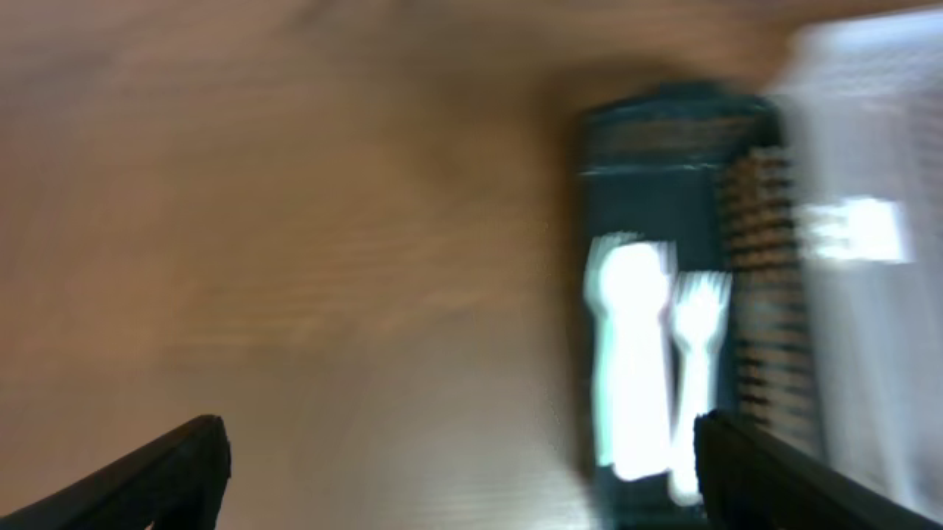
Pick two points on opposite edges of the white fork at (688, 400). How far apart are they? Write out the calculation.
True size ≈ 16.3 cm
Opposite edges: (677, 502), (704, 272)
Apparent size = sqrt((704 - 677)^2 + (502 - 272)^2) = 232 px
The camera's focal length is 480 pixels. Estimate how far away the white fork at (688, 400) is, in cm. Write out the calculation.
Depth = focal length * true size / apparent size = 480 * 16.3 / 232 = 33.7 cm
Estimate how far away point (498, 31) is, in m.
0.381
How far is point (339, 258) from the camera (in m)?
0.368
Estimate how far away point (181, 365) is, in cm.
36.5
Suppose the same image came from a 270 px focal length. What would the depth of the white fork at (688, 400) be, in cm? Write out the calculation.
Depth = focal length * true size / apparent size = 270 * 16.3 / 232 = 19.0 cm
